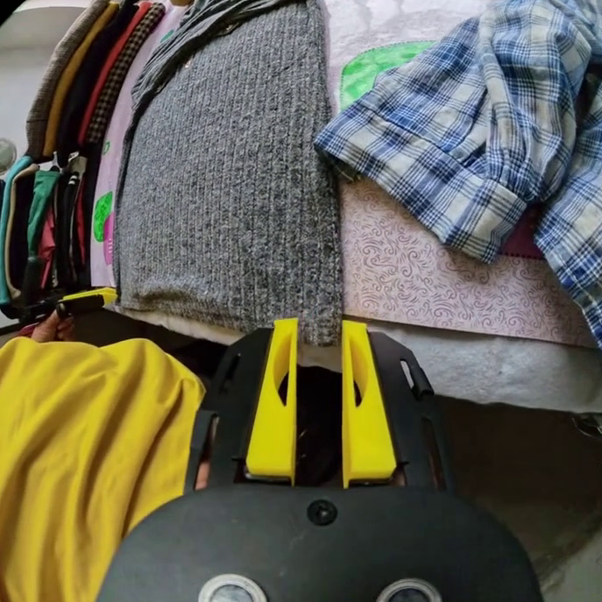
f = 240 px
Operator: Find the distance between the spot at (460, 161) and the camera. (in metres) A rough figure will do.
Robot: 0.14 m.
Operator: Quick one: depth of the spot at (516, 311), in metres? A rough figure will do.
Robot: 0.15 m.
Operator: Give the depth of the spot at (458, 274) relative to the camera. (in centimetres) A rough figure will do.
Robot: 17 cm.
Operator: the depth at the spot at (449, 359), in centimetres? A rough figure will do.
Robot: 18 cm.
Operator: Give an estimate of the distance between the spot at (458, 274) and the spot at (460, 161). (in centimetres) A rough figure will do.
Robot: 9 cm.
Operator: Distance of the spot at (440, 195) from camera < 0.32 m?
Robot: Yes.
